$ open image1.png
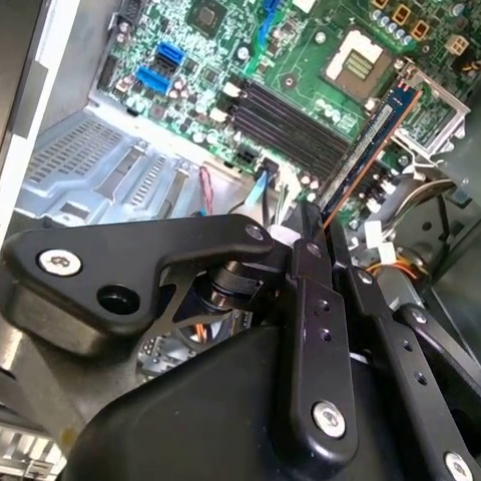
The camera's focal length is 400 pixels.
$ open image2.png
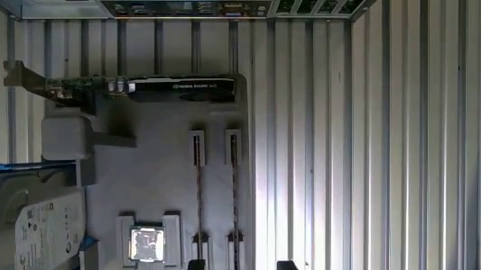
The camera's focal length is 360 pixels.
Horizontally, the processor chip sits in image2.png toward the left.
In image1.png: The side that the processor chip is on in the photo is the right.
